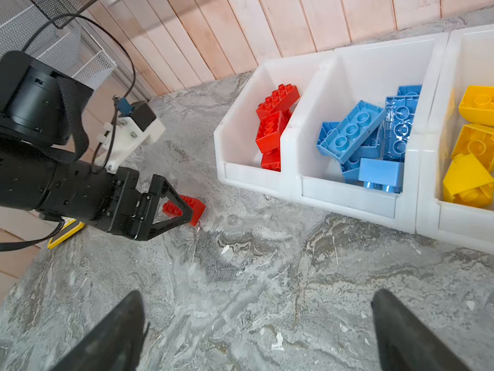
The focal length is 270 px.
(1) Which thirds line could the blue lego at (363,120) reach without crossing the centre of the frame: right or left?
Solution: Right
(2) Slicing the image top to bottom at a point between the blue lego at (363,120) and the red lego at (285,95), would the red lego at (285,95) be in the left or right half?
Solution: Left
